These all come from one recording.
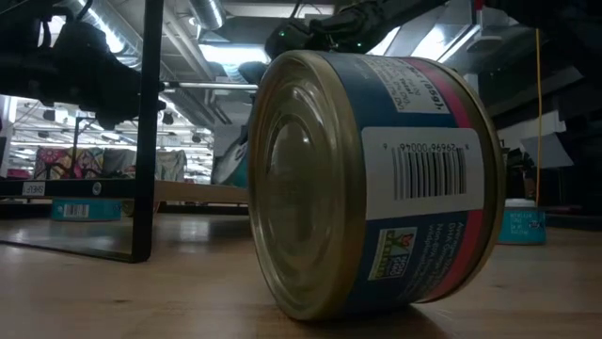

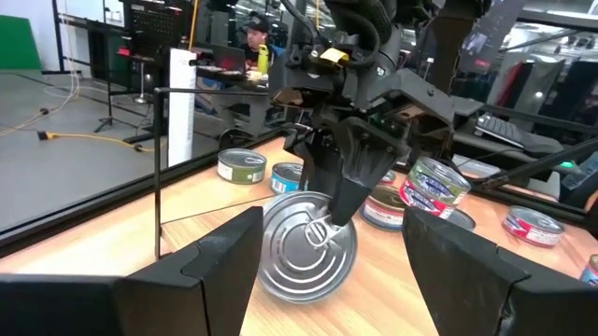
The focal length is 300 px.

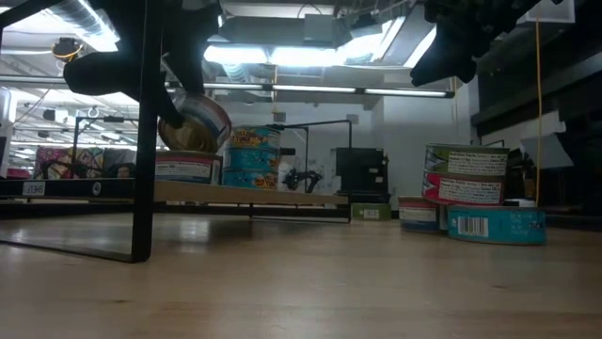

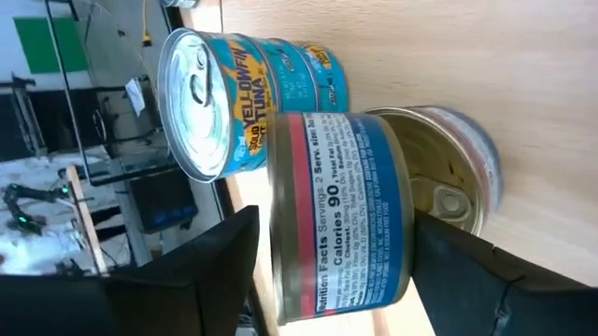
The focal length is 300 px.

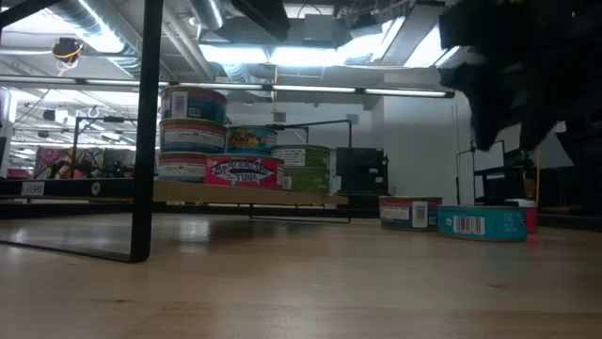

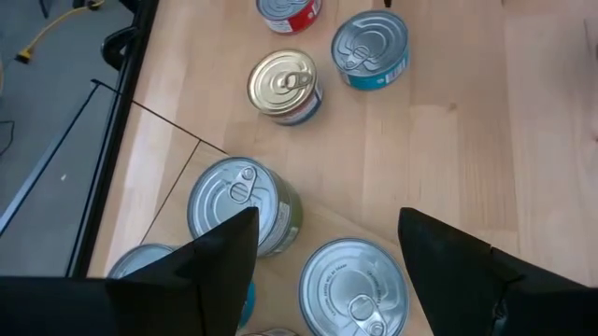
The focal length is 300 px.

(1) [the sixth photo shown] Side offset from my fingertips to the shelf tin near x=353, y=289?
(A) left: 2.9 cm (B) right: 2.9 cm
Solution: B
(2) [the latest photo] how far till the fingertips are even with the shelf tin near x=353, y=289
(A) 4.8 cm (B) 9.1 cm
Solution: B
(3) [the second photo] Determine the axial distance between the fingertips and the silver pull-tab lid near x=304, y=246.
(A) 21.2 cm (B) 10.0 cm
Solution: B
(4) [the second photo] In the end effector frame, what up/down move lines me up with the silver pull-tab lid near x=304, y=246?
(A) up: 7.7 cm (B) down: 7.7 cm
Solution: B
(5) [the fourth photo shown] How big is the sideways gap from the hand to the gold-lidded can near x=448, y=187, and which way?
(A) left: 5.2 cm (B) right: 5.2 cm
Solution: B
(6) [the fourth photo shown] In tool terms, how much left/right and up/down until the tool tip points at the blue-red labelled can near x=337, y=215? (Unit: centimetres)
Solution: Right: 0.0 cm, up: 1.3 cm
